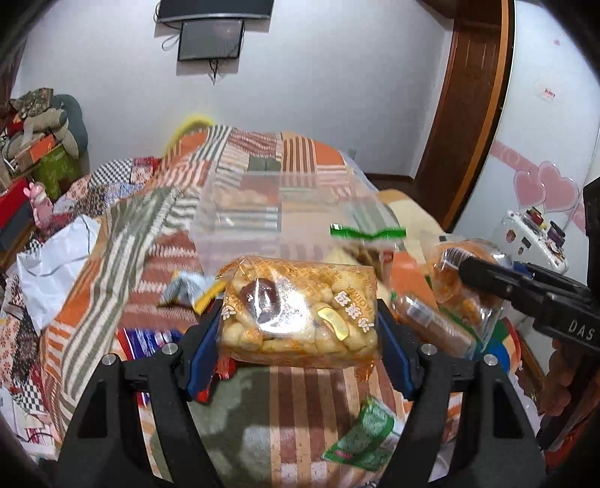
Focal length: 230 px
Estimate how far from the lens the point at column 421, row 69 is. No need to be exact. Say it as you would aloud.
one hundred forty-six centimetres
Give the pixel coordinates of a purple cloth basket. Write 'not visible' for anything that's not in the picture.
not visible
So how far away from us is the point at column 425, row 176 in this picture? No need to be exact. Say it as you would aloud.
two hundred seven centimetres
Compute the depth of the green snack packet seen at column 368, row 436 in camera coordinates. No need to be exact. Say it as you would aloud. Write 'not visible' for anything that's not in the picture.
thirteen centimetres
Which is more close to camera, the point at column 390, row 392 or the orange packet seen at column 409, row 278? Write 'not visible' for anything that's not in the picture.
the point at column 390, row 392
